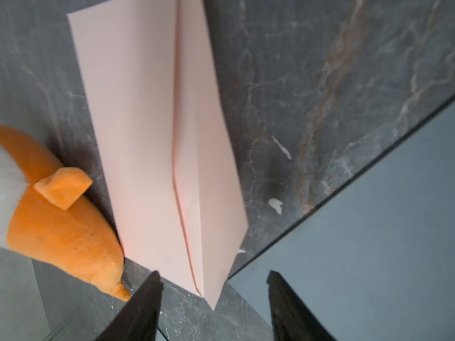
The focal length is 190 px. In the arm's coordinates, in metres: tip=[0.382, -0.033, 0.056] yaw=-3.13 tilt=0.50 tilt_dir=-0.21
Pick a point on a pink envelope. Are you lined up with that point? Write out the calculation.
Pink envelope: at (143, 132)
Spot straight below the gripper: (248, 229)
Offset right in the image: about -0.086 m
Offset up in the image: about 0.055 m
Image right, in the arm's axes = (cos(yaw), sin(yaw)) = (cos(-3.13), sin(-3.13)) = (-1.000, -0.012)
Image up, in the arm's axes = (-sin(yaw), cos(yaw)) = (0.012, -1.000)
Move = offset right * image right + offset up * image up = -0.086 * (-1.000, -0.012) + 0.055 * (0.012, -1.000) = (0.087, -0.054) m
Target = tip + move = (0.382, -0.033) + (0.087, -0.054) = (0.469, -0.087) m
Distance to move = sqrt(0.087^2 + (-0.054)^2) = 0.102 m
Lined up (within 0.02 m)? 0.102 >= 0.02, so no
